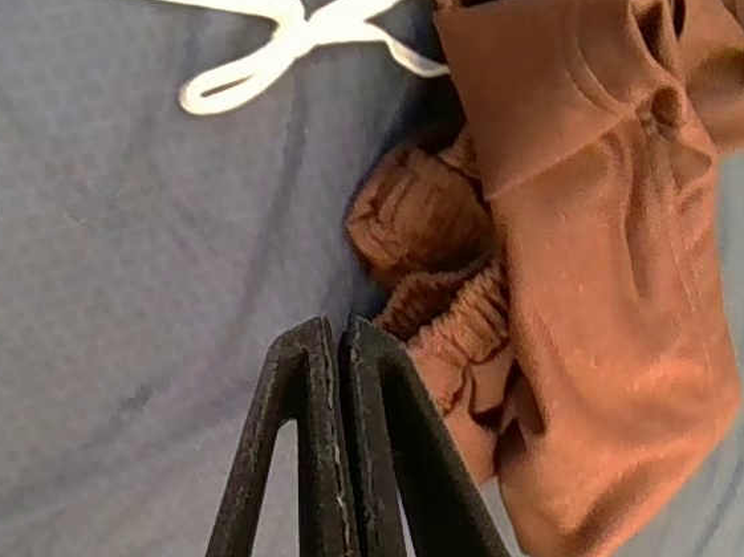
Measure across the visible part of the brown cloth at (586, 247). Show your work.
Actual size ~ 14.9 cm
Edge pixels: (355, 200), (718, 274)
Size in the image = sqrt((718 - 355)**2 + (274 - 200)**2) = 370 px
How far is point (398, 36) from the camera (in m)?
0.34
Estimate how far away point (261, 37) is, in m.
0.31
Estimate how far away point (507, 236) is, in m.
0.31
